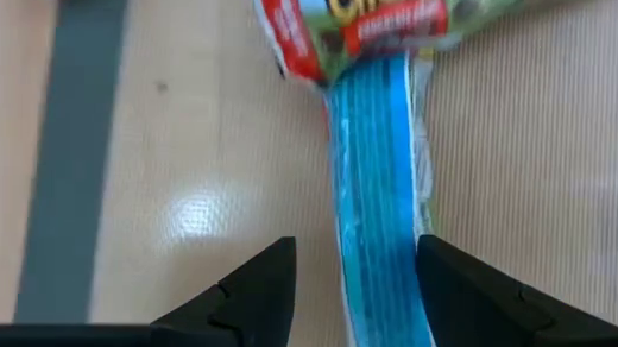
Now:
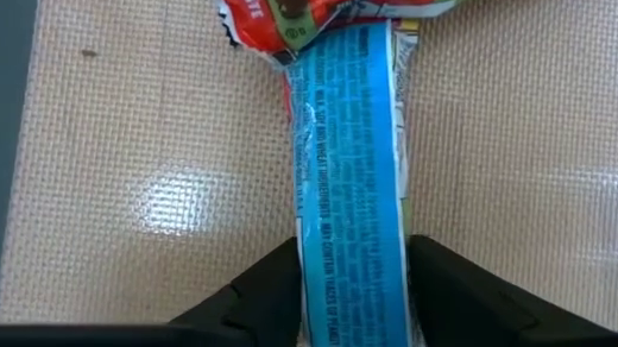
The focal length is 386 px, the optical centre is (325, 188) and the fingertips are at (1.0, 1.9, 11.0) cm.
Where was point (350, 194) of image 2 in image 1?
[377, 198]
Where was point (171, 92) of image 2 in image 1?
[229, 115]
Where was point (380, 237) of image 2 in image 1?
[403, 236]
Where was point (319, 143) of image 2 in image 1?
[351, 156]
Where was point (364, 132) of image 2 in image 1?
[387, 147]
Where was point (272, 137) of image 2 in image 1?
[312, 151]
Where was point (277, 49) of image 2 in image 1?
[317, 80]
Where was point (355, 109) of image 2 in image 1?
[380, 128]
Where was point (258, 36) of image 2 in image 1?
[303, 70]
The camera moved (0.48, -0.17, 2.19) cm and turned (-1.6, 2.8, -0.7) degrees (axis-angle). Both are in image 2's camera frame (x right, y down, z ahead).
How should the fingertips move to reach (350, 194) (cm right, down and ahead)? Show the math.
Match in image 1: (377, 198)
Lens distortion: small
Without the rotation = (377, 198) rotated by (1.6, -2.8, 0.7) degrees = (358, 188)
Shift in x = 358 − 350 = 8 px, too small to triangulate
Depth ≈ 9.2 cm
Right of the camera = (x − centre x) × depth ÷ focal length = (350 − 325) × 9.2 ÷ 386 = 0.6 cm
Down from the camera = (y − centre y) × depth ÷ focal length = (194 − 188) × 9.2 ÷ 386 = 0.1 cm
Offset = (right, down, depth) − fingertips = (0.6, 0.1, 9.2) − (1.0, 1.9, 11.0) = (-0.4, -1.8, -1.8) cm
Between the fingers? no
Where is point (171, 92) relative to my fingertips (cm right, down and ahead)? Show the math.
Match in image 1: (229, 115)
Lens distortion: small
Without the rotation = (229, 115) rotated by (1.6, -2.8, 0.7) degrees = (209, 101)
Shift in x = 209 − 171 = 38 px
Pixels from centre = 209 − 325 = -116 px
Depth = (focal length × move right − pixels from centre × move ahead) ÷ shift = (386 × 0.48 − (-116) × 2.19) ÷ 38 = (185.28 − (-254.04)) ÷ 38 = 439.32 ÷ 38 = 11.6 cm
Right of the camera = (x − centre x) × depth ÷ focal length = (171 − 325) × 11.6 ÷ 386 = -4.6 cm
Down from the camera = (y − centre y) × depth ÷ focal length = (92 − 188) × 11.6 ÷ 386 = -2.9 cm
Offset = (right, down, depth) − fingertips = (-4.6, -2.9, 11.6) − (1.0, 1.9, 11.0) = (-5.6, -4.8, 0.6) cm
Between the fingers? no
